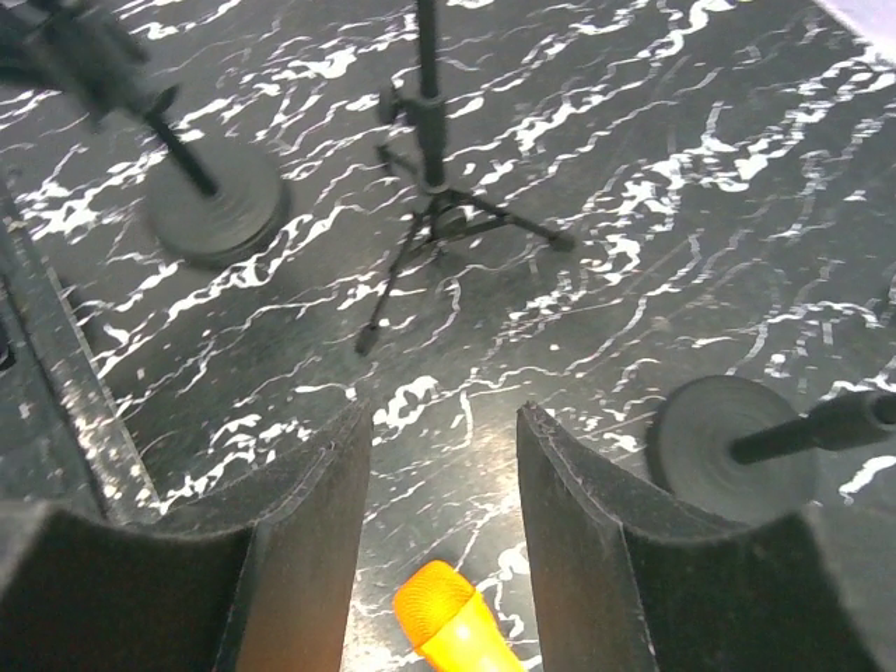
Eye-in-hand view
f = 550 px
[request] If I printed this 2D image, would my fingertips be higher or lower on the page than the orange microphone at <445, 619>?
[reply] In the 2D image, the fingertips appear higher than the orange microphone at <445, 619>.
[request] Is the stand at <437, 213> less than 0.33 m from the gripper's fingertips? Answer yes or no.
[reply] yes
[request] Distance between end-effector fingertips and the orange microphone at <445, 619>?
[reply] The fingertips are 20.1 cm from the orange microphone at <445, 619>.
